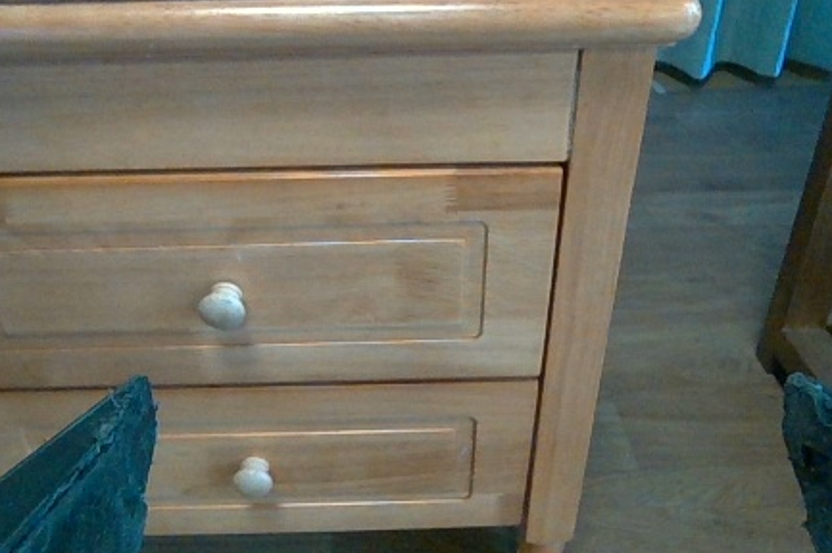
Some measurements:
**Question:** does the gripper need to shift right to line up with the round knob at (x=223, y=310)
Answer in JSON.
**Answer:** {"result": false}

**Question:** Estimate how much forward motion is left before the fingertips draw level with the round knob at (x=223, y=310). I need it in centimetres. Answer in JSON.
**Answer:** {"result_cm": 26.1}

